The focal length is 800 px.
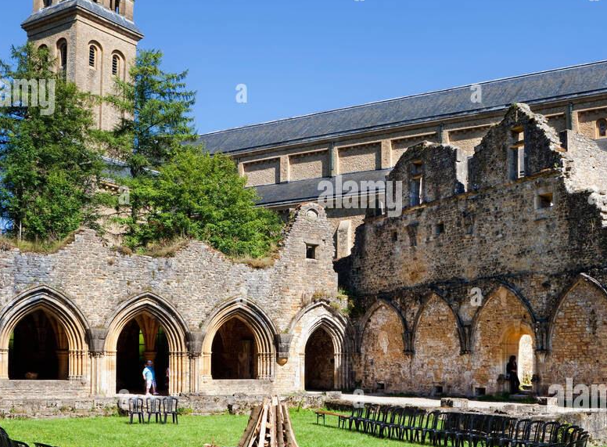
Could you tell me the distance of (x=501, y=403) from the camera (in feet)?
61.1

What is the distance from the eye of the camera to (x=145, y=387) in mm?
25401

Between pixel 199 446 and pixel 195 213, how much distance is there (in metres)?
17.2

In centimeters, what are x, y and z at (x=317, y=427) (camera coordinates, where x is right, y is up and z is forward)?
(29, -407, 1609)

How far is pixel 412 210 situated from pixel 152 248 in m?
7.75

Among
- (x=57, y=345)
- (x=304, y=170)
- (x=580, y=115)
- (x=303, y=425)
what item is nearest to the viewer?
(x=303, y=425)

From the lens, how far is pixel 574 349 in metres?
18.6

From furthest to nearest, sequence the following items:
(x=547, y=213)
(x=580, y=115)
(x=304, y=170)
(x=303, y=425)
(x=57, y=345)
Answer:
(x=304, y=170) → (x=580, y=115) → (x=57, y=345) → (x=547, y=213) → (x=303, y=425)

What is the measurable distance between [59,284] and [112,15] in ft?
97.0

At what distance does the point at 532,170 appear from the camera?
20.2m

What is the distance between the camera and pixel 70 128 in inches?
1211

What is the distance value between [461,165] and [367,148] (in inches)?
638

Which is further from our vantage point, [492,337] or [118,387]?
[118,387]

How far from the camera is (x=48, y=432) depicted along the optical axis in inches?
554

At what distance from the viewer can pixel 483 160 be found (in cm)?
2194

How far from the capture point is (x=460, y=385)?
22076 mm

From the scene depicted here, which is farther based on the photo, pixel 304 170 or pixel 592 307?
pixel 304 170

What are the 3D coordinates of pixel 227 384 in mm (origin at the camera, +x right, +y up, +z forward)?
(-2180, -4634, 23287)

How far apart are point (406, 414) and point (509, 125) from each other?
9.07 metres

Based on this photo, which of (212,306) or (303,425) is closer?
(303,425)

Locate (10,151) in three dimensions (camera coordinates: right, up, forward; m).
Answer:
(-10.69, 2.63, 30.32)

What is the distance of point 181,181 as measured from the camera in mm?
29272

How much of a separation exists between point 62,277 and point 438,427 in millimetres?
10780
